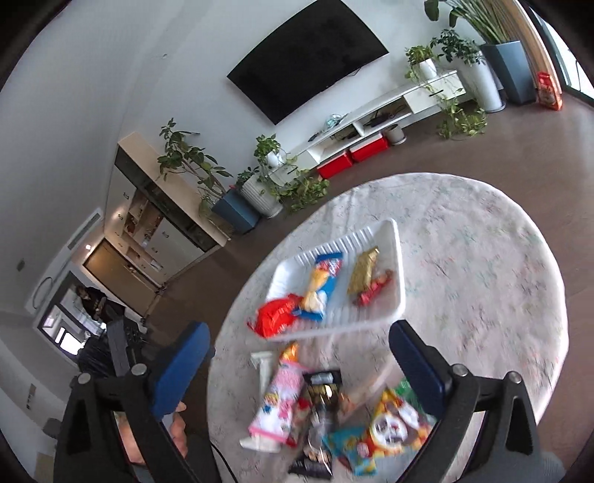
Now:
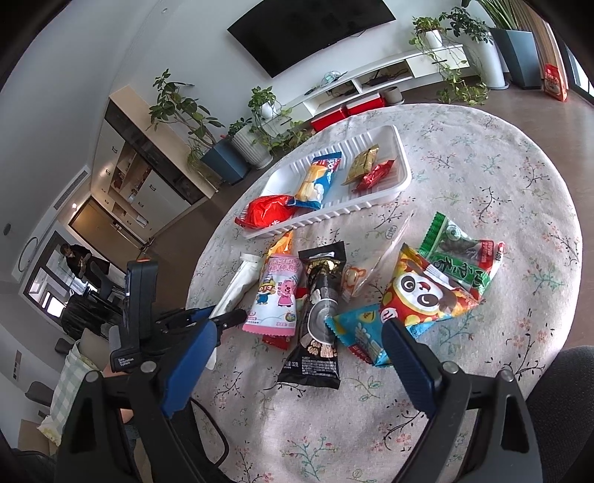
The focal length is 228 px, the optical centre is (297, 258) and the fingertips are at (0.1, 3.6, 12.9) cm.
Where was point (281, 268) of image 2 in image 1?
[286, 382]
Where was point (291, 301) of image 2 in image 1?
[289, 418]
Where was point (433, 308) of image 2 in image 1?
[396, 447]
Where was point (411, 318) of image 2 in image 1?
[378, 454]
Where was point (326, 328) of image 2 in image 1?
[322, 443]
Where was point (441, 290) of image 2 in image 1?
[407, 430]
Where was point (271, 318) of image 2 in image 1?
[272, 427]
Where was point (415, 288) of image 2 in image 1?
[386, 429]
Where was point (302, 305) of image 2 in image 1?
[305, 417]
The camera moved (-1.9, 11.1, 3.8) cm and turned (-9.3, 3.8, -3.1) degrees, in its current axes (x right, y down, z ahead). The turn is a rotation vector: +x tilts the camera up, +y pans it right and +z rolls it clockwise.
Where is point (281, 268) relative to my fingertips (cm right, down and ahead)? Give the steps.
In image 1: (286, 382)
Lens distortion: too large to triangulate
Depth by eye ≈ 25.5 cm
Right of the camera = (x - centre x) · depth / focal length = (281 - 297) · 25.5 / 228 = -1.8 cm
Down from the camera = (y - centre y) · depth / focal length = (268 - 258) · 25.5 / 228 = 1.1 cm
Offset = (right, down, depth) - fingertips = (-1.8, 1.1, 25.5) - (0.1, 3.6, 12.9) = (-1.9, -2.5, 12.6) cm
Between the fingers? no
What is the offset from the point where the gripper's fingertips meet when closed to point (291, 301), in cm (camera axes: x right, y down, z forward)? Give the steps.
In image 1: (289, 418)
Lens distortion: too large to triangulate
Depth by eye ≈ 22.4 cm
Right of the camera = (x - centre x) · depth / focal length = (291 - 297) · 22.4 / 228 = -0.6 cm
Down from the camera = (y - centre y) · depth / focal length = (301 - 258) · 22.4 / 228 = 4.2 cm
Offset = (right, down, depth) - fingertips = (-0.6, 4.2, 22.4) - (0.1, 3.6, 12.9) = (-0.7, 0.6, 9.5) cm
Between the fingers? no
